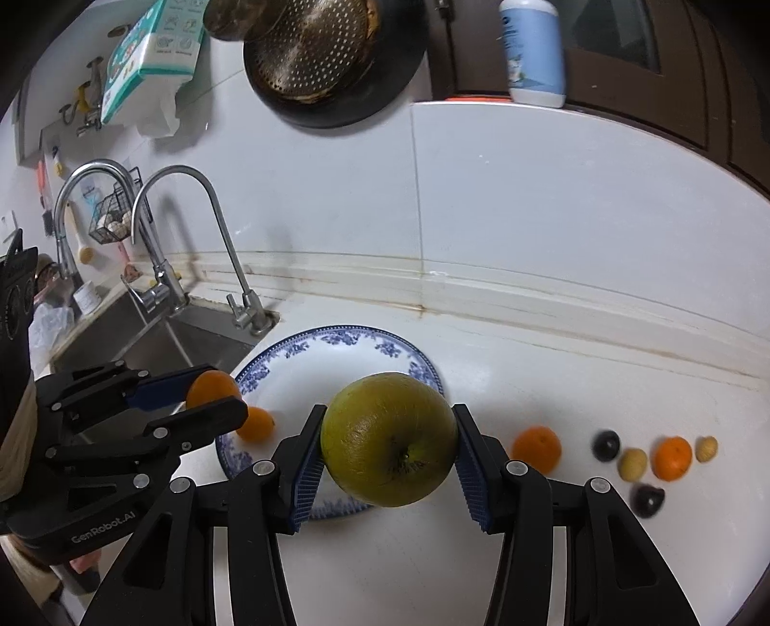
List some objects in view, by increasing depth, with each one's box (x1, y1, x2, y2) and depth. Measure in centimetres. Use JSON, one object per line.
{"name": "black round fruit", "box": [592, 430, 621, 462], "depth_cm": 18.1}
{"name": "blue and white plate", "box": [216, 325, 444, 519], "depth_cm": 30.9}
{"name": "metal faucet", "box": [131, 165, 271, 335], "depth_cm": 38.6}
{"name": "metal faucet", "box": [53, 159, 188, 311], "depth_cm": 47.0}

